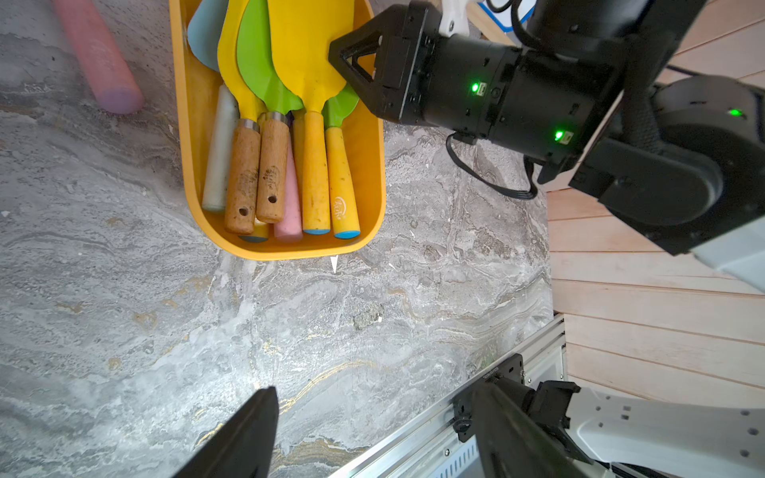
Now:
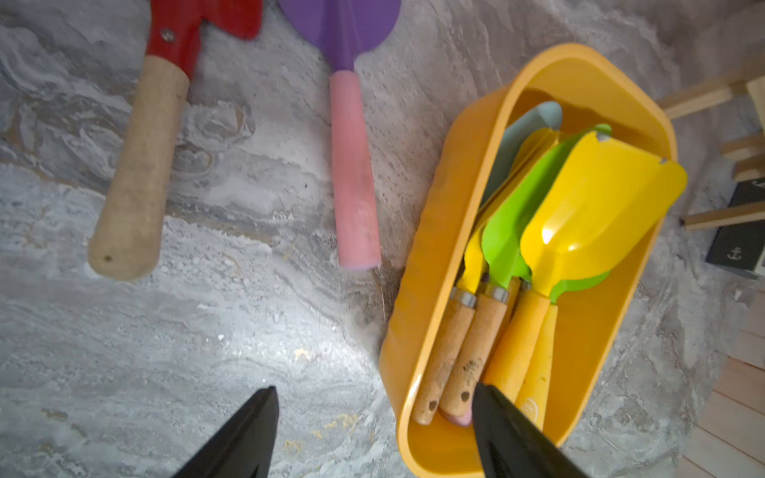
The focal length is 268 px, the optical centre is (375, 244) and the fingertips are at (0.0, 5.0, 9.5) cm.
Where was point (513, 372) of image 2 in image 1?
[313, 177]
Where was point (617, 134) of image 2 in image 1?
out of view
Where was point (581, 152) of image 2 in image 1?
out of view
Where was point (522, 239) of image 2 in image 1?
[277, 71]
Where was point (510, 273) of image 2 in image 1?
[281, 101]
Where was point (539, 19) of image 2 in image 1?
out of view
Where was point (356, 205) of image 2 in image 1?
[88, 43]
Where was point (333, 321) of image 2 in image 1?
[141, 186]
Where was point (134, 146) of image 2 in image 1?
out of view
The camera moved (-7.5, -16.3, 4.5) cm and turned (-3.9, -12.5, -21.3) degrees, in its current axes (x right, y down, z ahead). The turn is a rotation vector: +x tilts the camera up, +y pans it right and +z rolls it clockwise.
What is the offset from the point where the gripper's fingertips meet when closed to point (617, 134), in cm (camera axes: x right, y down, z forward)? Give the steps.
Match in image 1: out of view, so can't triangulate
Depth ≈ 18.3 cm
Right of the camera ≈ 16.6 cm
Down from the camera ≈ -7.0 cm
From the fingertips = (right, down, depth) − fingertips = (16.6, -7.0, 18.3) − (0.0, 5.0, 9.5) = (16.6, -12.0, 8.8) cm
If I closed now, would that point be between the fingertips? no
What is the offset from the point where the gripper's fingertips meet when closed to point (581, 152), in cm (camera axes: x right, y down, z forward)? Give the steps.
Match in image 1: out of view, so can't triangulate
Depth ≈ 15.3 cm
Right of the camera ≈ 11.8 cm
Down from the camera ≈ -4.9 cm
From the fingertips = (right, down, depth) − fingertips = (11.8, -4.9, 15.3) − (0.0, 5.0, 9.5) = (11.8, -9.9, 5.8) cm
If I closed now, would that point be between the fingertips? no
